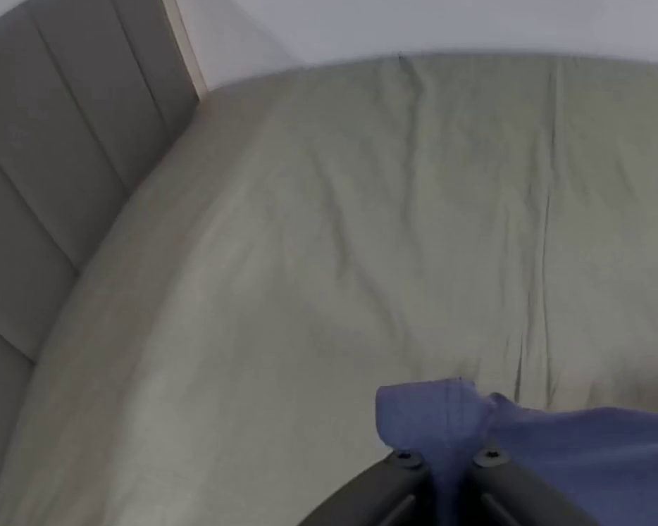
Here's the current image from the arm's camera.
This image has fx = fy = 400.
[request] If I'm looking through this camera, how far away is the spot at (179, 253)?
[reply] Its depth is about 48.3 centimetres.
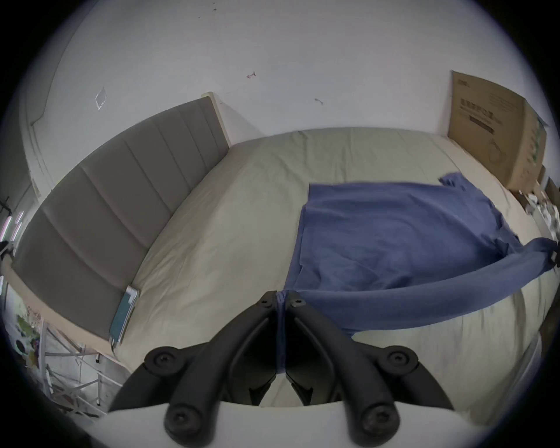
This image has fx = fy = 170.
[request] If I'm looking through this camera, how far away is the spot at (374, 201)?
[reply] Its depth is about 31.1 centimetres.
